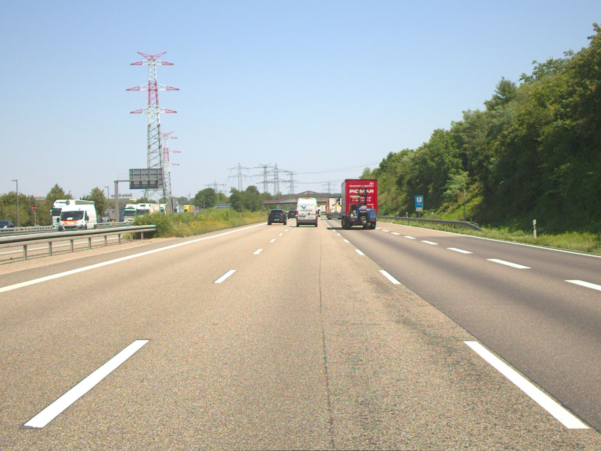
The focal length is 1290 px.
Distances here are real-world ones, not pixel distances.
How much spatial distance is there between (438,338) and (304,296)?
299 inches

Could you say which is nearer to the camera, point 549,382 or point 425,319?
point 549,382

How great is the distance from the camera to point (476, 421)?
31.5 ft

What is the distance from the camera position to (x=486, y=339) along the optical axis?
51.2 feet

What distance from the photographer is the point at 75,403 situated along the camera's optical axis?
1036cm

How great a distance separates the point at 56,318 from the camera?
18563 mm

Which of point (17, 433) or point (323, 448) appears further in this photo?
point (17, 433)

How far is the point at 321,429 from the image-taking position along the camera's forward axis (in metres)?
9.14

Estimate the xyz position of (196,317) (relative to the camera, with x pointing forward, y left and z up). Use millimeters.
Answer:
(18879, 1520, -1338)

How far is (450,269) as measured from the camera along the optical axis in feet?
111

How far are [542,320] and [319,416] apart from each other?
9.28 m

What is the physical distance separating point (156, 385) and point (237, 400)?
48.4 inches

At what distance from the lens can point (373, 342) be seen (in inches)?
603

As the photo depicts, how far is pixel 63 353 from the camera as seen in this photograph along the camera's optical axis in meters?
14.1

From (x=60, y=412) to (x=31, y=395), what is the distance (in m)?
1.17

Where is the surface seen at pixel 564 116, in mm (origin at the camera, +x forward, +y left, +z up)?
(74175, -15259, 6237)

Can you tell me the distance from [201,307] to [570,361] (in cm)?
836

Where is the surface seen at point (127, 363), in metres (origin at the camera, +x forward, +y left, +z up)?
(13.10, 1.76, -1.39)

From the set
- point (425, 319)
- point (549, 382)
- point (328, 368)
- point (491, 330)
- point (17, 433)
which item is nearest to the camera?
point (17, 433)

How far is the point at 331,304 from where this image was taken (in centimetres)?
2106

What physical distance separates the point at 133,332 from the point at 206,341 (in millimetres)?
1591

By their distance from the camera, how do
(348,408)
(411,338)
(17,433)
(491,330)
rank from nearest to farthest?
1. (17,433)
2. (348,408)
3. (411,338)
4. (491,330)
